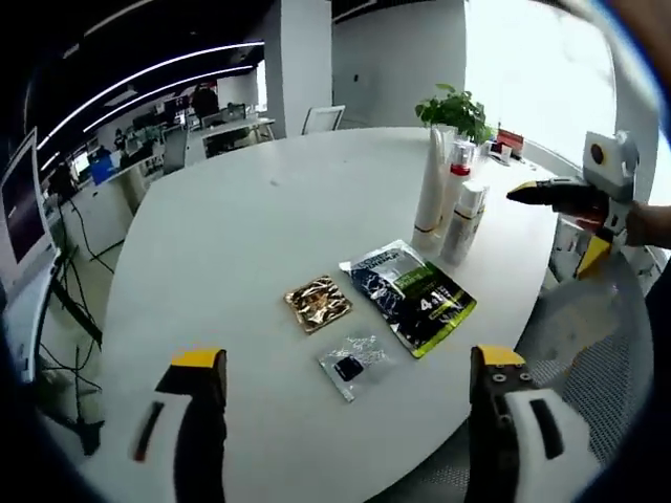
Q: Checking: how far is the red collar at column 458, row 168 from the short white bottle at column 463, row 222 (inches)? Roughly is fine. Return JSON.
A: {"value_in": 3}
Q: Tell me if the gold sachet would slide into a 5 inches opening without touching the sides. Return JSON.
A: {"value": true}
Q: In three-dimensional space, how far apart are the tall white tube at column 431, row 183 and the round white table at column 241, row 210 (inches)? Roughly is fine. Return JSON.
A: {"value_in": 15}
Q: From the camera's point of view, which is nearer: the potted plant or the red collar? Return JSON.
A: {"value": "red collar"}
